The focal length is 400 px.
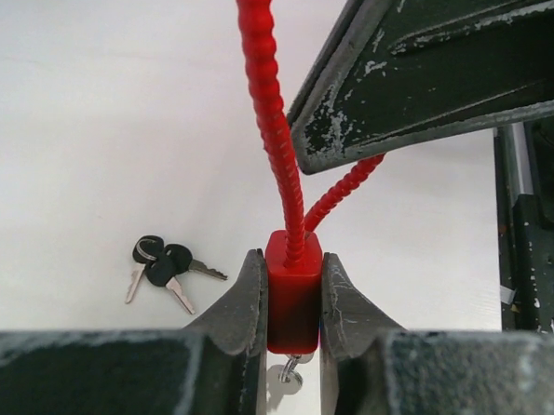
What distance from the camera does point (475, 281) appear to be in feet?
0.893

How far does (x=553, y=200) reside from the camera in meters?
0.294

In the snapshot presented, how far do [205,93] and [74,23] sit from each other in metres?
0.265

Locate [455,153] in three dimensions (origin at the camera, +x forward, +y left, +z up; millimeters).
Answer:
(350, -161, 48)

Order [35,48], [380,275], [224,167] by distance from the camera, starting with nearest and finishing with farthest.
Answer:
[380,275], [224,167], [35,48]

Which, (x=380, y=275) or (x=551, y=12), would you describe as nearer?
(x=551, y=12)

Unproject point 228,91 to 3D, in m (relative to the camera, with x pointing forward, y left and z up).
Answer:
(0.436, 0.051, 0.124)

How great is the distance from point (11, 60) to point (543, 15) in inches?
23.14

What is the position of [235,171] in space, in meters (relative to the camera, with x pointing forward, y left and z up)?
(0.360, 0.036, 0.032)

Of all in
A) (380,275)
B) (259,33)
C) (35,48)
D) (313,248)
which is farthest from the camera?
(35,48)

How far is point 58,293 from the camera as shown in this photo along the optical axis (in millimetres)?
299

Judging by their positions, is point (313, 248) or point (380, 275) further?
point (380, 275)

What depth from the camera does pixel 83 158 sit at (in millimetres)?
388

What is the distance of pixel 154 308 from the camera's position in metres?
0.284

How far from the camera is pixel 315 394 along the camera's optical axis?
0.238 metres

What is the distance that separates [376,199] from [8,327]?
0.284 metres

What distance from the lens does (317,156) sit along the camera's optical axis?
0.329ft

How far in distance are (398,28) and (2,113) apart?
481mm

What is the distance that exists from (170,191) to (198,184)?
0.079ft

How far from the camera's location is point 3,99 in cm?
46.1

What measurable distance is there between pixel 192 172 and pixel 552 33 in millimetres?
308

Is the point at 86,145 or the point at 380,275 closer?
the point at 380,275

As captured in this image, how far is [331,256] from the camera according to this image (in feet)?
0.450
